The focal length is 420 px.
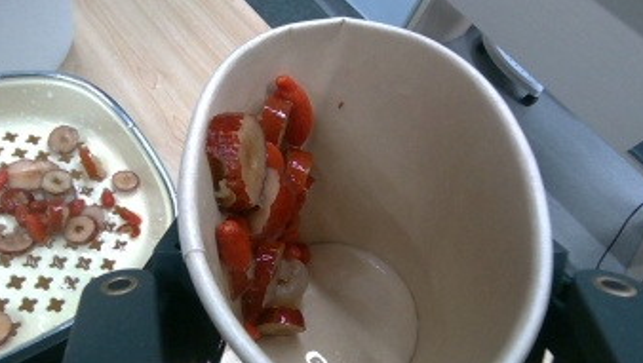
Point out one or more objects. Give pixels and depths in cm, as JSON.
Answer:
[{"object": "cup", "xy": [396, 202], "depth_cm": 14.4}]

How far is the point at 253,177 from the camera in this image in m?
0.087

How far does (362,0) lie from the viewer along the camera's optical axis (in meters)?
1.622

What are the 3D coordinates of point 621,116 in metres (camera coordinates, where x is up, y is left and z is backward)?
(0.184, -0.849, -1.198)

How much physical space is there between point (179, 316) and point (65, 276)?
0.512 ft

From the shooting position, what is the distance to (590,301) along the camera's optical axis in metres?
0.064

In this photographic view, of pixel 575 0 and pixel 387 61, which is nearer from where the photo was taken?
pixel 387 61

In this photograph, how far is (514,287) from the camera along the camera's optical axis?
0.255 feet

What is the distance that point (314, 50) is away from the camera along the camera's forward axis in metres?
0.107

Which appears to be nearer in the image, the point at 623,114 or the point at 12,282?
the point at 12,282

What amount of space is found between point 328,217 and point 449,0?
57.52 inches

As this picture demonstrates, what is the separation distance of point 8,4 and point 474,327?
1.140 ft

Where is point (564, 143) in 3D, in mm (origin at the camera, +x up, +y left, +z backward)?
(161, -1022, -1777)

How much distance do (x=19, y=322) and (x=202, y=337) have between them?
0.511 feet

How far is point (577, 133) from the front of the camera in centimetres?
186.0

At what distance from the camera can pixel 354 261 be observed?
16.4cm

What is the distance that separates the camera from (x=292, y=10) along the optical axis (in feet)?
5.333

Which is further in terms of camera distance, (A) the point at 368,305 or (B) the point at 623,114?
(B) the point at 623,114
